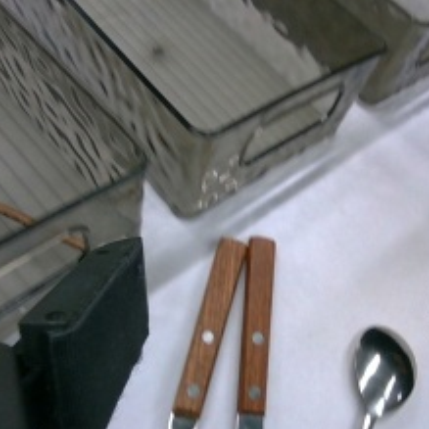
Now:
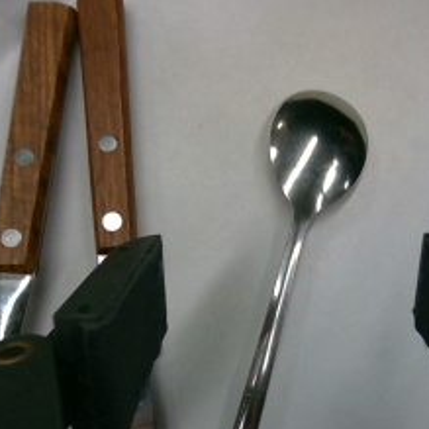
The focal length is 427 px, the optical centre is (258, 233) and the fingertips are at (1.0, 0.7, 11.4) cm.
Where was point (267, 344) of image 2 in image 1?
out of view
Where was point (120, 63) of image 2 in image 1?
[270, 286]
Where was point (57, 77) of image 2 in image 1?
[233, 289]
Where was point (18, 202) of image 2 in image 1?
[200, 367]
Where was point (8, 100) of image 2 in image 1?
[199, 296]
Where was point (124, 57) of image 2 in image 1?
[272, 283]
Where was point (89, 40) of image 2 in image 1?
[254, 269]
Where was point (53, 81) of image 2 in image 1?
[231, 290]
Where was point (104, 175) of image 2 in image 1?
[253, 359]
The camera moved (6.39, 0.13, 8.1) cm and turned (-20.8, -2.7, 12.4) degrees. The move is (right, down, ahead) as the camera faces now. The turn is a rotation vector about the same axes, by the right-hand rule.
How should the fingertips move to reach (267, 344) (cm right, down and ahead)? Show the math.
Match in image 1: out of view, so can't triangulate
Depth by eye ≈ 14.5 cm
Right of the camera = (x - centre x) × depth / focal length = (267 - 258) × 14.5 / 427 = 0.3 cm
Down from the camera = (y - centre y) × depth / focal length = (344 - 233) × 14.5 / 427 = 3.8 cm
From the fingertips = (right, down, depth) - fingertips = (0.3, 3.8, 14.5) - (1.0, 0.7, 11.4) = (-0.7, 3.1, 3.1) cm
Between the fingers? no
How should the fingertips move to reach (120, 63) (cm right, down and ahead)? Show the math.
Match in image 1: (270, 286)
Lens distortion: small
With the camera's turn undone = (270, 286) rotated by (20.8, 2.7, -12.4) degrees = (285, 124)
Disparity in x = 285 - 120 = 165 px
Pixels from centre = 285 - 258 = 27 px
Depth = (focal length × move right - pixels from centre × move ahead) / disparity = (427 × 6.39 - 27 × 8.1) / 165 = (2728.53 - 218.7) / 165 = 2509.83 / 165 = 15.2 cm
Right of the camera = (x - centre x) × depth / focal length = (120 - 258) × 15.2 / 427 = -4.9 cm
Down from the camera = (y - centre y) × depth / focal length = (63 - 233) × 15.2 / 427 = -6.1 cm
From the fingertips = (right, down, depth) - fingertips = (-4.9, -6.1, 15.2) - (1.0, 0.7, 11.4) = (-5.9, -6.8, 3.8) cm
Between the fingers? no
